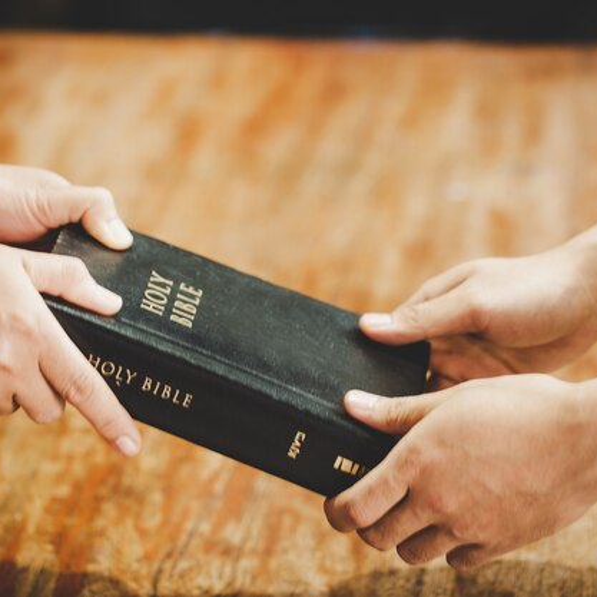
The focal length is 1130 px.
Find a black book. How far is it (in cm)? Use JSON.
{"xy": [236, 360], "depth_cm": 55.8}
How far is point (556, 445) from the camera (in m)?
0.540
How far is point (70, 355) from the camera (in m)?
0.554
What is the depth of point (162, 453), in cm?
69.0
